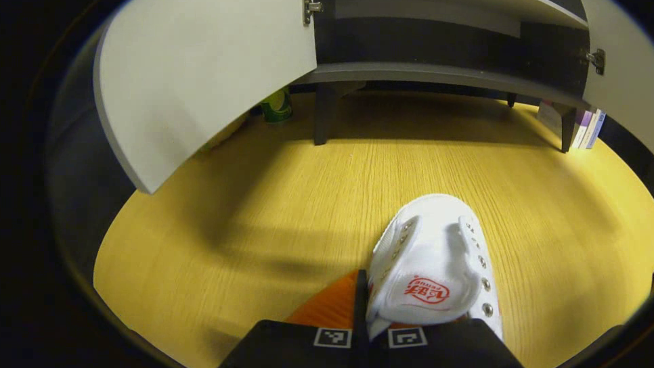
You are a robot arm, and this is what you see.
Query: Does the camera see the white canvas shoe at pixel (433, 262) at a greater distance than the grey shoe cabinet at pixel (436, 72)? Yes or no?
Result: No
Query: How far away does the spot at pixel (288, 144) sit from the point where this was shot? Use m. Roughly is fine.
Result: About 0.36 meters
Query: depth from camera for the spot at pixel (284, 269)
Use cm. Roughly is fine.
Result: About 19 centimeters
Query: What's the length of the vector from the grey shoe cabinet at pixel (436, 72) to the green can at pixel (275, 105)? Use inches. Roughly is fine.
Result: About 12 inches
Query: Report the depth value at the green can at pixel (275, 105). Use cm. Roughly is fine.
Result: About 41 centimeters
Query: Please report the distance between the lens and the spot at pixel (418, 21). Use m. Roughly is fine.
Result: About 0.34 meters
